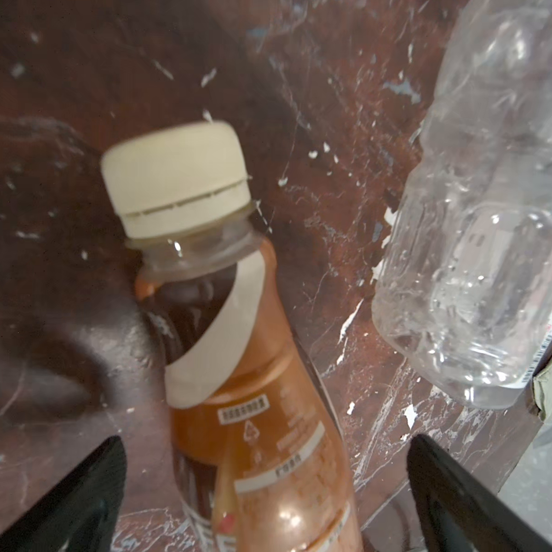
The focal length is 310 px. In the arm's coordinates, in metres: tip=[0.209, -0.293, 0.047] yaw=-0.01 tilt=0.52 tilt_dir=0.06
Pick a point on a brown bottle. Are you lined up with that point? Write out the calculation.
Brown bottle: at (260, 457)
Where the gripper would land: (263, 454)
Offset right in the picture ≈ -0.006 m
Offset up in the picture ≈ 0.015 m
Picture right, in the arm's axes = (cos(yaw), sin(yaw)) = (cos(-0.01), sin(-0.01)) = (1.000, -0.010)
Picture up, in the arm's axes = (-sin(yaw), cos(yaw)) = (0.010, 1.000)
Move = offset right × picture right + offset up × picture up = -0.006 × (1.000, -0.010) + 0.015 × (0.010, 1.000) = (-0.006, 0.015) m
New position = tip + move = (0.209, -0.293) + (-0.006, 0.015) = (0.203, -0.278) m
Distance to move = √((-0.006)² + 0.015²) = 0.016 m
Lined up (within 0.02 m)? 0.016 < 0.02, so yes
